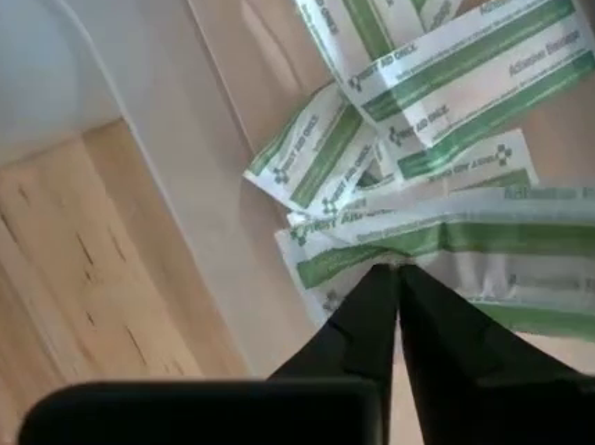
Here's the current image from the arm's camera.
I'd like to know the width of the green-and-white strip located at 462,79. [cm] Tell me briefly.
3.5 cm wide.
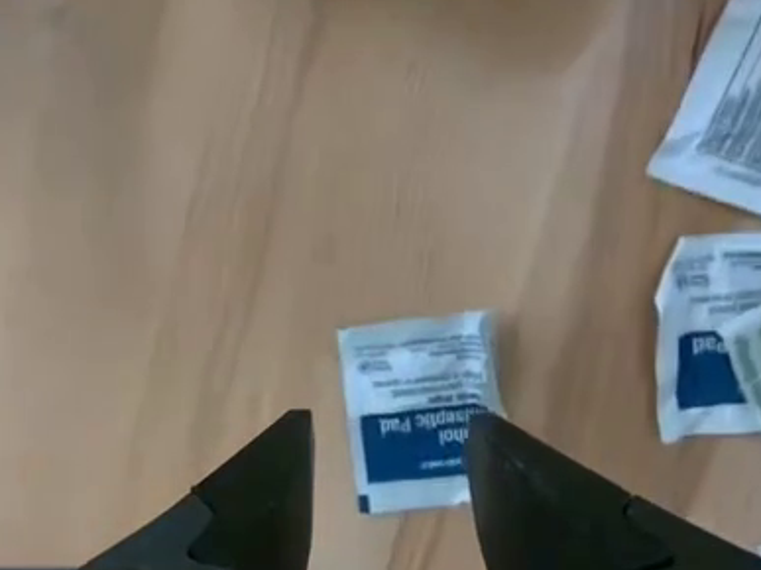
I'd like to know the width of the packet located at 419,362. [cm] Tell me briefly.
3.9 cm wide.
